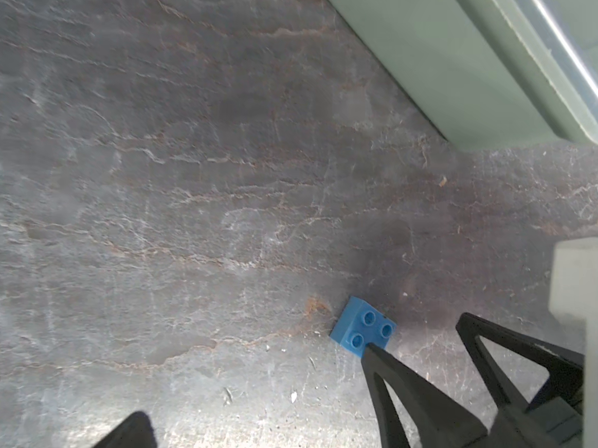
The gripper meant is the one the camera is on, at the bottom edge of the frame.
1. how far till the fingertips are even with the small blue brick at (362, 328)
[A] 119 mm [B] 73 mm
A
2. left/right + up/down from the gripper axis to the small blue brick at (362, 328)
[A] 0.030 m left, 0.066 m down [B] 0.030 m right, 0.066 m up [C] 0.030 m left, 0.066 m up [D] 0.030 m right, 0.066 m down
D
